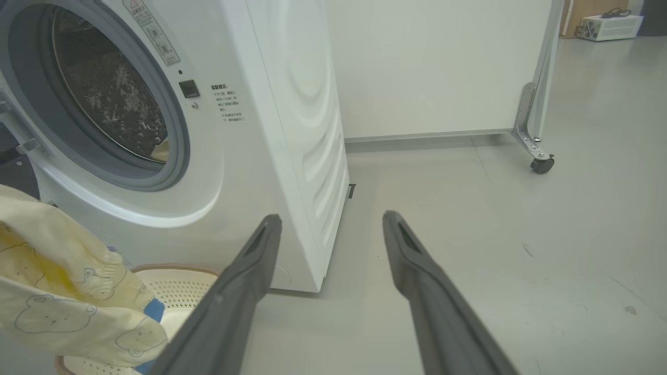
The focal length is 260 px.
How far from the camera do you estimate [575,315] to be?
17.92 inches

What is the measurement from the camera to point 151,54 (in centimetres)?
31.7

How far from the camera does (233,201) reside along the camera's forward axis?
1.373 ft

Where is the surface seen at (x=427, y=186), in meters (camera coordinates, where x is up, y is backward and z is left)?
(-0.002, -0.811, -0.295)

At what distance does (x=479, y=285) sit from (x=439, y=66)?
0.632m

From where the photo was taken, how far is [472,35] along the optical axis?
735mm

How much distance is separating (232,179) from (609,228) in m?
0.830

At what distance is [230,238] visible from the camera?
19.07 inches

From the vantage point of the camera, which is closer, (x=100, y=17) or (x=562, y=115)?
(x=100, y=17)

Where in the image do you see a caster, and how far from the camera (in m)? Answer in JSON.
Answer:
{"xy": [543, 166], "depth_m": 0.757}

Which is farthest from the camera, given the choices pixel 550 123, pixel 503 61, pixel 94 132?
pixel 550 123

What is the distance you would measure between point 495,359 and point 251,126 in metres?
0.325

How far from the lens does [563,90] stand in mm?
1164

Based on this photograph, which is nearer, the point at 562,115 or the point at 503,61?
the point at 503,61

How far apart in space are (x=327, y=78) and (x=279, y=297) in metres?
0.517

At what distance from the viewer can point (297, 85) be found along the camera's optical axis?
420 mm

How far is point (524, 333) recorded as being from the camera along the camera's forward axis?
0.452 m

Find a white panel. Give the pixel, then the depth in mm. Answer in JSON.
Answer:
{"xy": [433, 68], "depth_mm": 797}

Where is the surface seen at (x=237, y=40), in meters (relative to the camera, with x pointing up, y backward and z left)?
(0.154, -0.271, 0.102)
